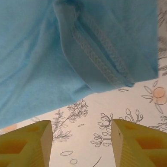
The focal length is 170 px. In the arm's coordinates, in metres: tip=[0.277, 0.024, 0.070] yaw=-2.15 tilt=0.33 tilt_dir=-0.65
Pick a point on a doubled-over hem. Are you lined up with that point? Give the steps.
Doubled-over hem: at (96, 52)
Going straight down, the gripper lands at: (79, 96)
Gap right in the image ~ 0.015 m
Gap up in the image ~ 0.040 m
Image right, in the arm's axes = (cos(yaw), sin(yaw)) = (cos(-2.15), sin(-2.15)) = (-0.547, -0.837)
Image up, in the arm's axes = (-sin(yaw), cos(yaw)) = (0.837, -0.547)
Move = gap right * image right + gap up * image up = 0.015 * (-0.547, -0.837) + 0.040 * (0.837, -0.547) = (0.025, -0.034) m
Goal = tip + move = (0.277, 0.024) + (0.025, -0.034) = (0.302, -0.010) m
Length of the move = sqrt(0.025**2 + (-0.034)**2) = 0.042 m
Lined up (within 0.02 m)? 0.042 >= 0.02, so no
